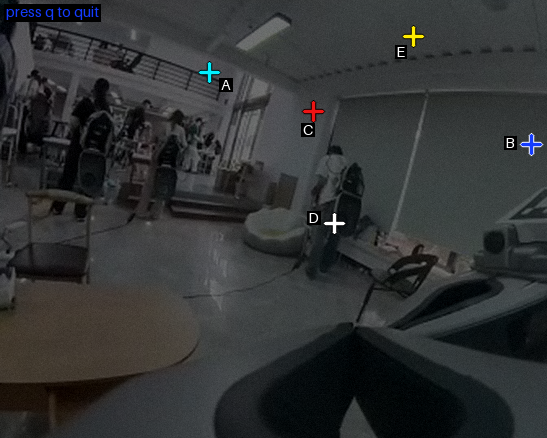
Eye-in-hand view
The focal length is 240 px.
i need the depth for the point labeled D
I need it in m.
2.50 metres.
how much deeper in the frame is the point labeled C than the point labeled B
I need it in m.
2.80 metres.
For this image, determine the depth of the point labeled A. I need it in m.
8.23 metres.
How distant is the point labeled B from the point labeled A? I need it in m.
9.45 metres.
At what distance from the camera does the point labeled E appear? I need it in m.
2.06 metres.
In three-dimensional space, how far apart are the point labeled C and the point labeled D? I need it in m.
2.78 metres.
